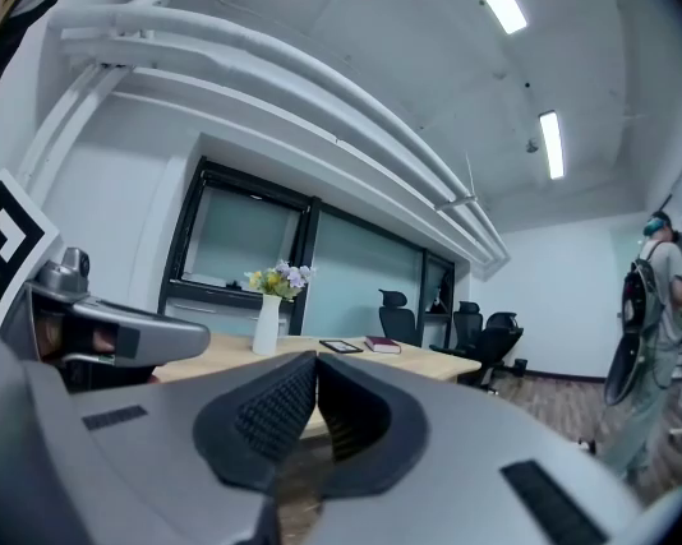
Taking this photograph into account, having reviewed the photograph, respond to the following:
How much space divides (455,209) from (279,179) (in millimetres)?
1785

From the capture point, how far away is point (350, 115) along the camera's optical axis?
0.959 meters

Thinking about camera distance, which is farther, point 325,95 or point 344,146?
point 344,146

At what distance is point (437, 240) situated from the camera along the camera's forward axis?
2.266m

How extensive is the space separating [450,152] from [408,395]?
11.113 feet

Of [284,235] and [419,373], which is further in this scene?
[284,235]

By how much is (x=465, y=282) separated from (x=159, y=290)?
149.95 inches

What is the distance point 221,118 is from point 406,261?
7.636 ft

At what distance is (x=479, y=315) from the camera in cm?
256.3

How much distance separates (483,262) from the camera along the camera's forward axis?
132.07 inches

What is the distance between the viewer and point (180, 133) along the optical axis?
2.213 feet

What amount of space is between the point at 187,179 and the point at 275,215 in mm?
693

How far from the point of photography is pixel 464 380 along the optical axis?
137.0 cm

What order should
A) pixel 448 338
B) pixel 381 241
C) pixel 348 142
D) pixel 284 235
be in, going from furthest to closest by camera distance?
pixel 448 338 → pixel 381 241 → pixel 284 235 → pixel 348 142

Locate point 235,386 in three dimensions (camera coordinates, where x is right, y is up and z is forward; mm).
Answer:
(-40, -45, 63)

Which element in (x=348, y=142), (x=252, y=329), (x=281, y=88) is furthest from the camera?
(x=252, y=329)

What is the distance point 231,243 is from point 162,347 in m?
1.358

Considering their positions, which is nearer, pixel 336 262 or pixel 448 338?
pixel 336 262

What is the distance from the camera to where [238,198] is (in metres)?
1.237

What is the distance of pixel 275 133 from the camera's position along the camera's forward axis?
994mm

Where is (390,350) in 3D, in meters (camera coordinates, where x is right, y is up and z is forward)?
(0.272, -0.427, 1.017)

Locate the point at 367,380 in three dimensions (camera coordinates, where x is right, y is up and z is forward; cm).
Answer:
(1.3, -5.0, 8.4)

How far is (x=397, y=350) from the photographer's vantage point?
3.359 feet
